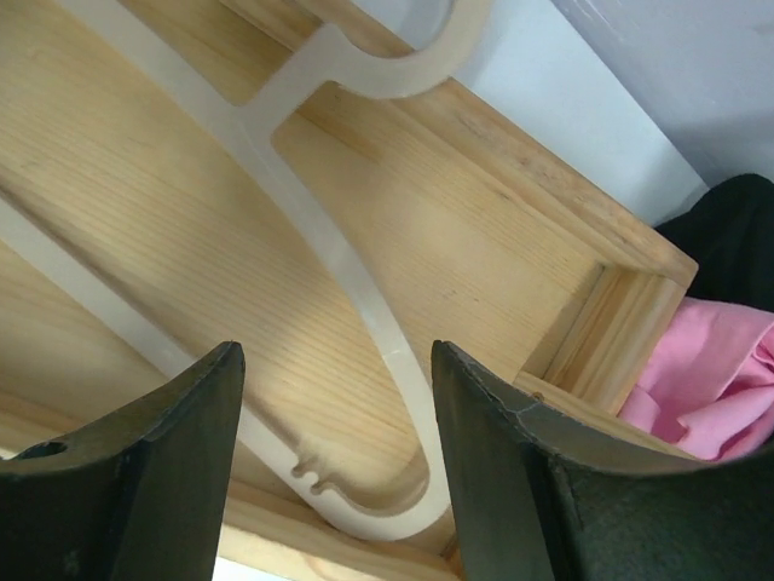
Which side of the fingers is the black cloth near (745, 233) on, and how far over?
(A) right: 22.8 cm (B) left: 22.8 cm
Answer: A
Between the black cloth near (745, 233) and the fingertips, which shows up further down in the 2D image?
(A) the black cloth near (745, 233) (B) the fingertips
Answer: B
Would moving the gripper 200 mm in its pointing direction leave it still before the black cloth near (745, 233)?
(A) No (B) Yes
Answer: A
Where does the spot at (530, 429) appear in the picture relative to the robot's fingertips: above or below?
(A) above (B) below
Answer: B
